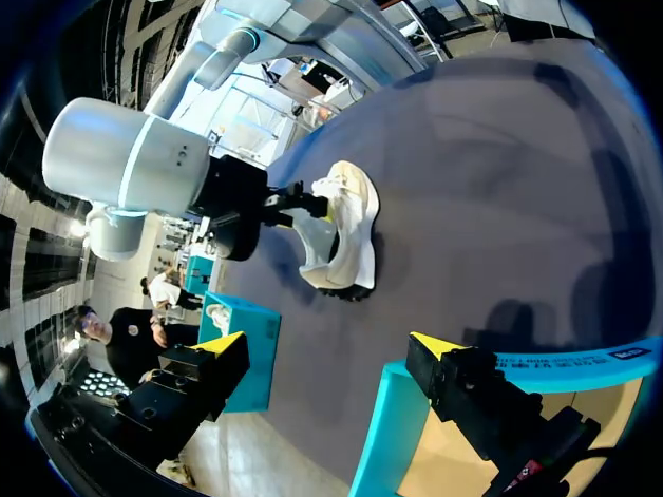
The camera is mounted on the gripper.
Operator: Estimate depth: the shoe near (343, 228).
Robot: 358 mm.
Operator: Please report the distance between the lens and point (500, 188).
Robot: 248 mm.
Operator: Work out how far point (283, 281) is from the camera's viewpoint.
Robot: 602 mm.
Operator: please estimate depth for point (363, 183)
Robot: 413 mm.
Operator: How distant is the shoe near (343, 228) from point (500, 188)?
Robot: 259 mm.
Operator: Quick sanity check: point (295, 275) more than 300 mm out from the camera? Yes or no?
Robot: Yes.
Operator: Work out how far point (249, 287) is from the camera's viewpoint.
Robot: 766 mm.
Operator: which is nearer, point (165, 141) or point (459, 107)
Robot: Point (165, 141).
